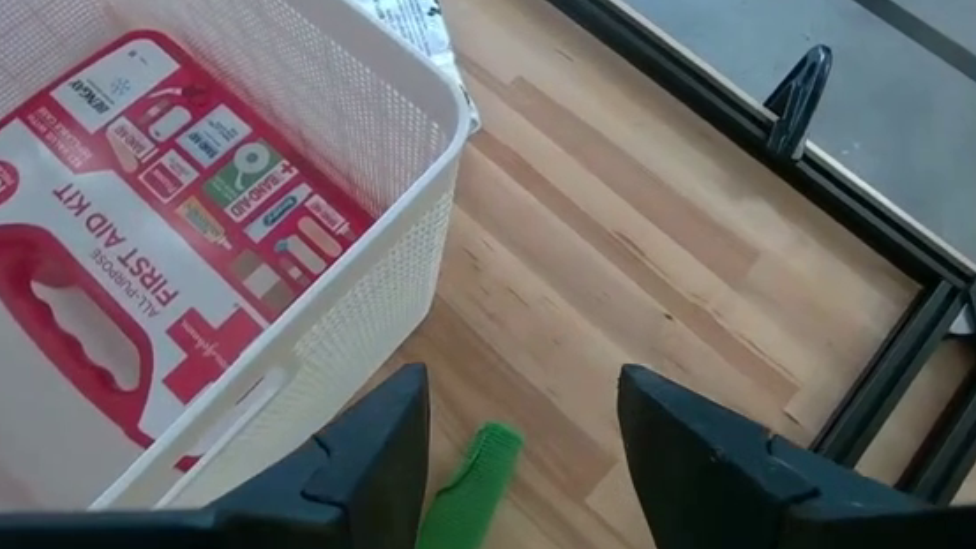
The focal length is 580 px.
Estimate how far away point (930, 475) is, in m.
0.336
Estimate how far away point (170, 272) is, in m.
0.290
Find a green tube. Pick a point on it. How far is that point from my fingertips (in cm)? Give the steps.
Where the fingertips would meet: pixel (537, 385), depth ≈ 10.9 cm
Green tube: pixel (468, 505), depth ≈ 33.2 cm
Forward = object depth - fingertip depth = 33.2 - 10.9 = 22.3 cm
Right of the fingertips ≈ -1.8 cm
Down from the fingertips ≈ 10.7 cm
Distance = √(forward² + right² + down²) = √(22.3² + (-1.8)² + 10.7²) = 24.8 cm
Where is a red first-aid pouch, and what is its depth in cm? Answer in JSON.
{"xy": [135, 269], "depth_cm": 29.0}
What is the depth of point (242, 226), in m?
0.296
